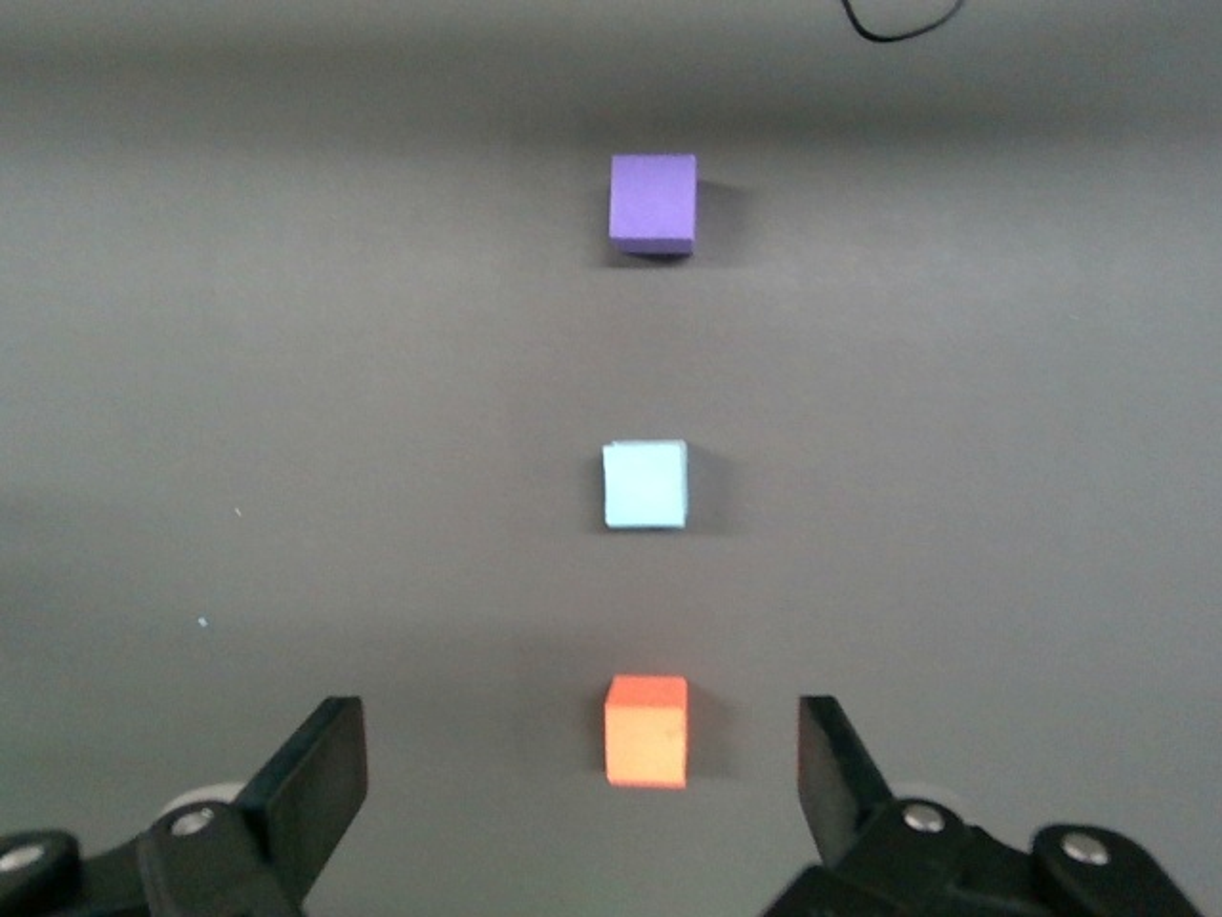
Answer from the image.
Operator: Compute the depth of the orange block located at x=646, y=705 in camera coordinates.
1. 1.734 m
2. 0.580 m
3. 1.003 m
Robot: 2
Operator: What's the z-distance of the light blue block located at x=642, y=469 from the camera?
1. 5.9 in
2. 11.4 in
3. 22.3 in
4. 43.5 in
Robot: 3
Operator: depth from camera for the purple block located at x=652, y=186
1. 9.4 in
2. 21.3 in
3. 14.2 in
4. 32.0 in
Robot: 2
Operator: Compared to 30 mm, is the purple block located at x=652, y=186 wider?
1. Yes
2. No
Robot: 1
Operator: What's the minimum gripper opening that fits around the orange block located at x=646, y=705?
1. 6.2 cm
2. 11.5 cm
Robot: 1
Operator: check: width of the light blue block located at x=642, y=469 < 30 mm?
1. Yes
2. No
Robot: 2
